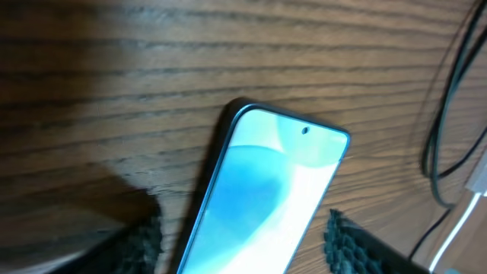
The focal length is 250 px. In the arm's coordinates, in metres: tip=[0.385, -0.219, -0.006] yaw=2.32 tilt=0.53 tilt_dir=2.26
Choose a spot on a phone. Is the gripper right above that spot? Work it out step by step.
Phone: at (278, 153)
Spot straight below the gripper: (229, 208)
Offset right in the picture: about 0.023 m
Offset up in the picture: about 0.019 m
Picture right, in the arm's axes = (cos(yaw), sin(yaw)) = (cos(2.32), sin(2.32)) = (-0.681, 0.732)
Picture up, in the arm's axes = (-sin(yaw), cos(yaw)) = (-0.732, -0.681)
Move = offset right * picture right + offset up * picture up = 0.023 * (-0.681, 0.732) + 0.019 * (-0.732, -0.681) = (-0.030, 0.004) m
Target = tip + move = (0.385, -0.219) + (-0.030, 0.004) = (0.355, -0.215) m
Length of the move = sqrt((-0.030)^2 + 0.004^2) = 0.030 m
Lined up (within 0.02 m)? 0.030 >= 0.02, so no
